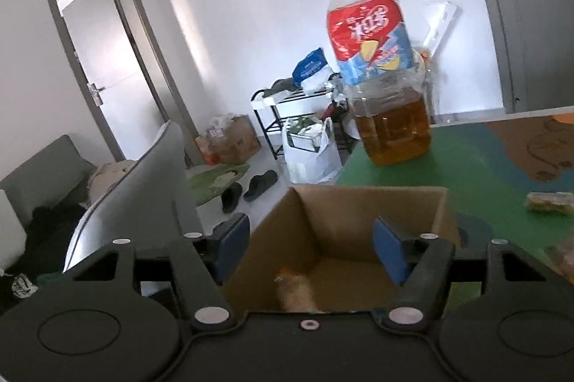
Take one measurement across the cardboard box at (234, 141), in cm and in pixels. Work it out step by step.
True span: about 37.6 cm
Edge pixels: (215, 153), (254, 130)
Apparent span = sqrt((254 - 215)^2 + (153 - 130)^2) = 45 px
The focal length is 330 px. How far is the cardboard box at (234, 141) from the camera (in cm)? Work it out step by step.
Depth = focal length * true span / apparent span = 330 * 37.6 / 45 = 275.7 cm
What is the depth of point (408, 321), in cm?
5.4
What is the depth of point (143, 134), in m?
2.791
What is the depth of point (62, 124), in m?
1.735
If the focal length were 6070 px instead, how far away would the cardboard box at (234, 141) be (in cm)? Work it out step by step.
Depth = focal length * true span / apparent span = 6070 * 37.6 / 45 = 5071.8 cm
